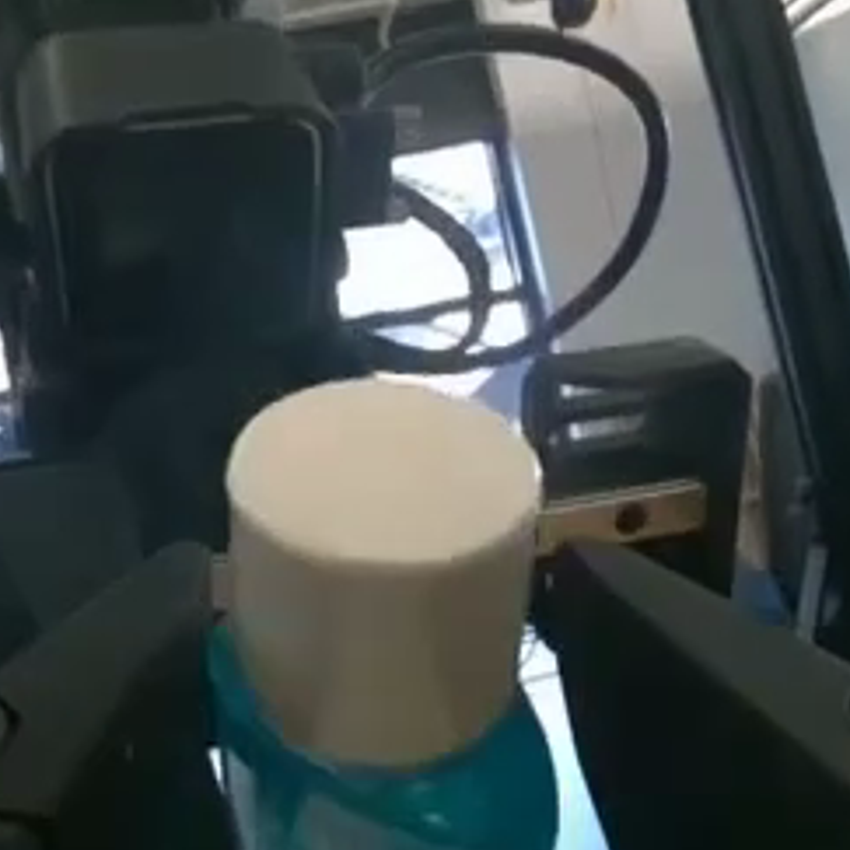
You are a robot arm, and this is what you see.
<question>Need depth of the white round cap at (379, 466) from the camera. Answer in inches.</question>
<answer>3.3 in</answer>
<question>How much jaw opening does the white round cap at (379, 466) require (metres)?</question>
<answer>0.022 m</answer>
